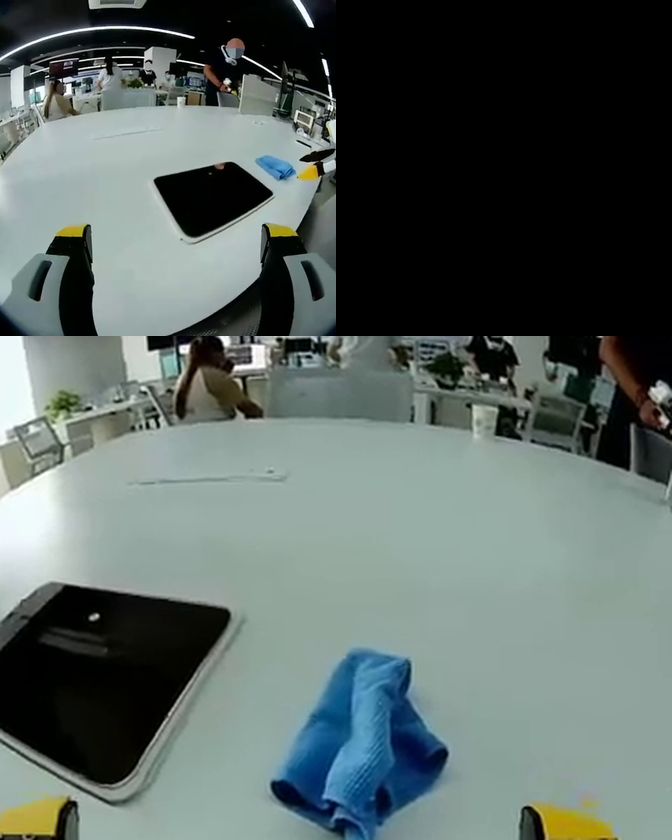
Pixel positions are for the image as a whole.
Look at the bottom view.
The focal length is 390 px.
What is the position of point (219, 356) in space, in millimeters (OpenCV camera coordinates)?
(-621, -1385, 1938)

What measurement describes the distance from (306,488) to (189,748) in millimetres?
412

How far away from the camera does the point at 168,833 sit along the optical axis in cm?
14.3

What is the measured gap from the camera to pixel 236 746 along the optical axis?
189mm

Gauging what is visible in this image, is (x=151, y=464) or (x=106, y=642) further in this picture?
(x=151, y=464)

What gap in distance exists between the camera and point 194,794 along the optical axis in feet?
0.534

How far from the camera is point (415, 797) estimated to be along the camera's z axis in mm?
168

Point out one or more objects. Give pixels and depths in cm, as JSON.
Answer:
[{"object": "crumpled blue cleaning cloth", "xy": [363, 750], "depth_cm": 14.8}, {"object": "white table", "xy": [498, 573], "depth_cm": 34.9}, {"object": "large white oval tabletop", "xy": [443, 536], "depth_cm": 40.9}]

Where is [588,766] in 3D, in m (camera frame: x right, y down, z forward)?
(0.155, 0.097, 0.179)

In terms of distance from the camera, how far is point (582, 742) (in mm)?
193

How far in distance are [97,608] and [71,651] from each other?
53mm

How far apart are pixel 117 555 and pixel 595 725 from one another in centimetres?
45.6

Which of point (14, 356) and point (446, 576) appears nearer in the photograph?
point (446, 576)

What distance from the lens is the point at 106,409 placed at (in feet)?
10.579

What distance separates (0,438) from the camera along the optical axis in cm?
310.7

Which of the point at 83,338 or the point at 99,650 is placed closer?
the point at 99,650

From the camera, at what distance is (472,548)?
39.1 centimetres

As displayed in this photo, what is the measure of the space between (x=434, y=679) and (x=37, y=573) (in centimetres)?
42.0
